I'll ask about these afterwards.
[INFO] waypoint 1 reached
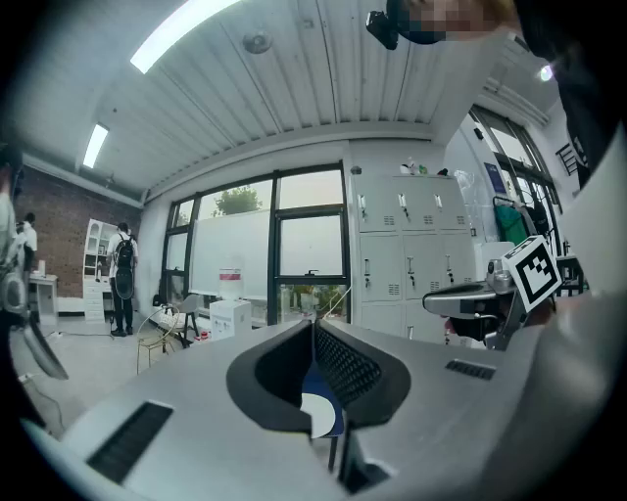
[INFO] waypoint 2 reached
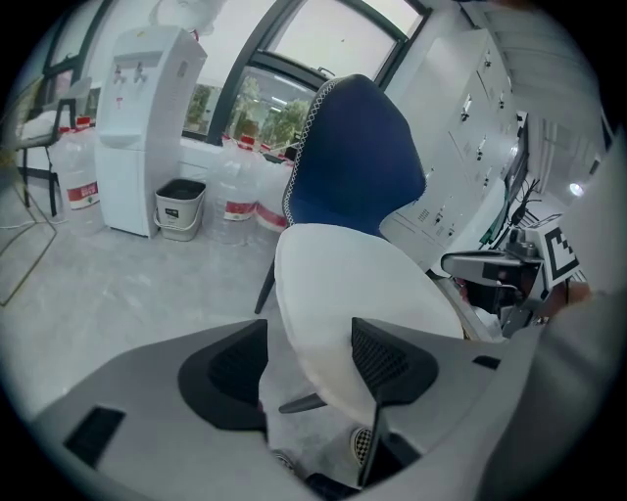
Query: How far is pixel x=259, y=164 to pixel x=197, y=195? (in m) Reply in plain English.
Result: Best guess: 0.40 m.
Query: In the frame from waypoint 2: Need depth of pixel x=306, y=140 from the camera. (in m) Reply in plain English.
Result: Close to 0.26 m.
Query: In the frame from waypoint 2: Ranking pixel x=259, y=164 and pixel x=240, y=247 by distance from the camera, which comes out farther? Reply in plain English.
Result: The farther one is pixel x=240, y=247.
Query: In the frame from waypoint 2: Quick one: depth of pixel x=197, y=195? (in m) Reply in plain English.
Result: Roughly 0.66 m.
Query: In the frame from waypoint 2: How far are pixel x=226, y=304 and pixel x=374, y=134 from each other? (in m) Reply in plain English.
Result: ~0.76 m
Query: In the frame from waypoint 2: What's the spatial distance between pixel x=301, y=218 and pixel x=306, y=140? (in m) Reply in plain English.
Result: Just about 0.16 m.
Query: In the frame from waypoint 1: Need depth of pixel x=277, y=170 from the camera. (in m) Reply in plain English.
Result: It's roughly 2.09 m from the lens.
